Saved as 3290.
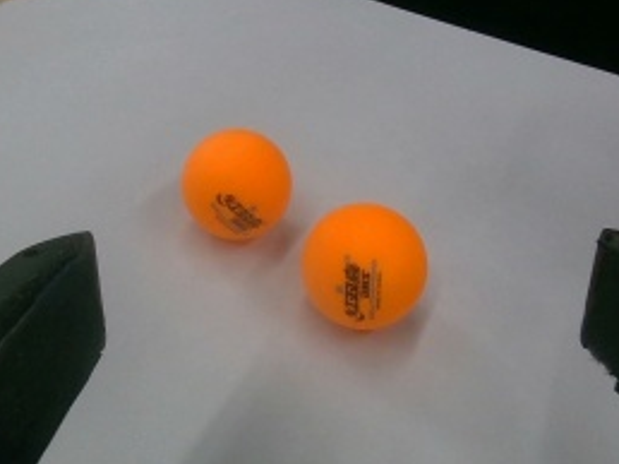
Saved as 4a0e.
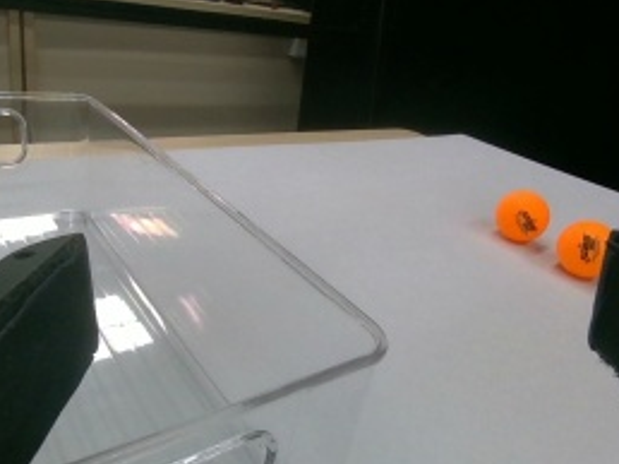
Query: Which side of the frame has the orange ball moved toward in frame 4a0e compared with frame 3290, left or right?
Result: Right.
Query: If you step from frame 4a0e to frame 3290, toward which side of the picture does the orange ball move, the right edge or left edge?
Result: Left edge.
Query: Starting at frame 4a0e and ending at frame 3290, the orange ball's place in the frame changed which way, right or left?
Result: Left.
